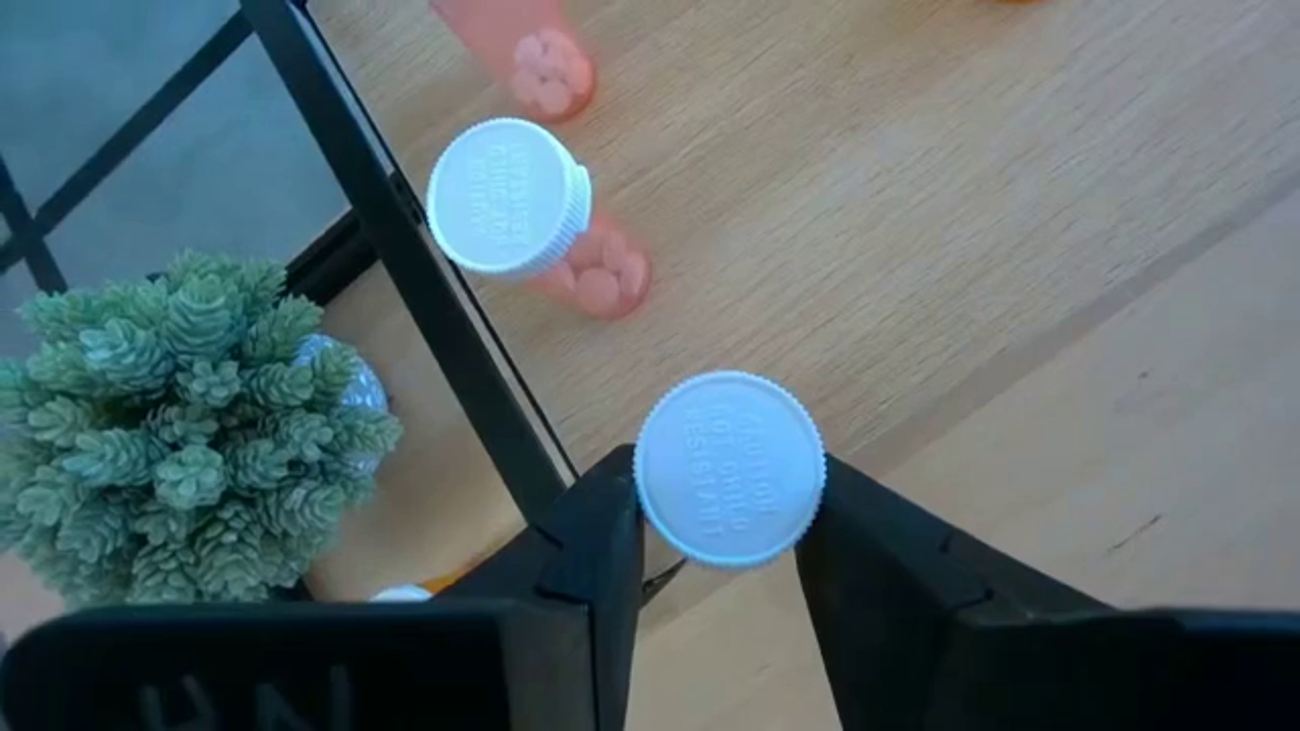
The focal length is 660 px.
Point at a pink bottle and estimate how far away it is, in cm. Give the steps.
Pixel: (514, 197)
Endpoints: (493, 274), (590, 178)
Span in the image = sqrt((590 - 493)^2 + (274 - 178)^2) = 136 px
Real span: about 2.4 cm
Depth = focal length * real span / span in the image = 660 * 2.4 / 136 = 11.6 cm
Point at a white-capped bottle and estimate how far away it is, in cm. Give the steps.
Pixel: (730, 466)
Endpoints: (730, 370), (730, 567)
Span in the image = 567 - 370 = 197 px
Real span: about 2.7 cm
Depth = focal length * real span / span in the image = 660 * 2.7 / 197 = 9.0 cm
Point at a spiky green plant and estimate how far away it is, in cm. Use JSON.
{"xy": [183, 415], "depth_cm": 23.3}
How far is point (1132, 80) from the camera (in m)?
0.145
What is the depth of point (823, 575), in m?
0.088
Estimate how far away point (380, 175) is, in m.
0.148
